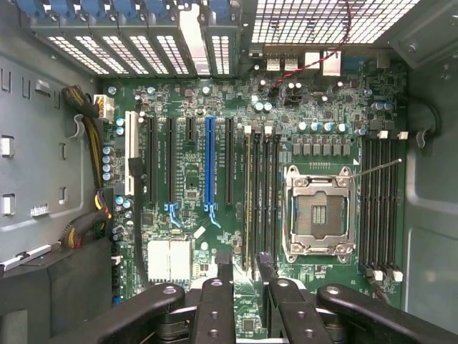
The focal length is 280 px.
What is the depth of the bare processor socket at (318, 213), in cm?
29.1
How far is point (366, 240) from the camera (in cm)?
29.7
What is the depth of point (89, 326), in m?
0.079
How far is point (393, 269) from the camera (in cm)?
28.6
